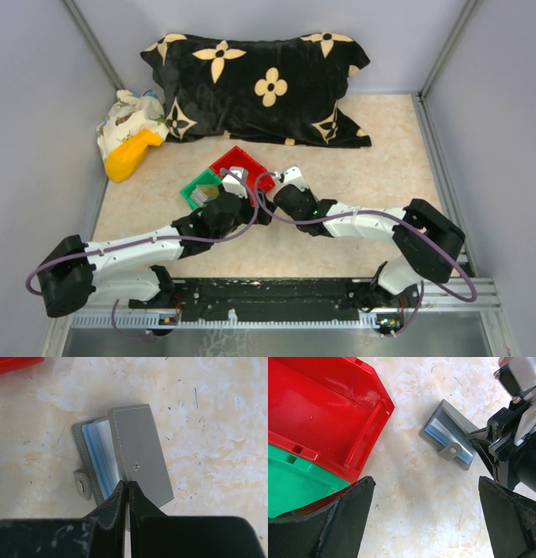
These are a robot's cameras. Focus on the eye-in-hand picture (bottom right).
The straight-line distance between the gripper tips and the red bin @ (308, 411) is 19.3 cm.
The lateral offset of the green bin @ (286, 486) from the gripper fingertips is 16.3 cm left.
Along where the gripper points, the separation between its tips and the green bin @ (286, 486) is 2.7 cm.
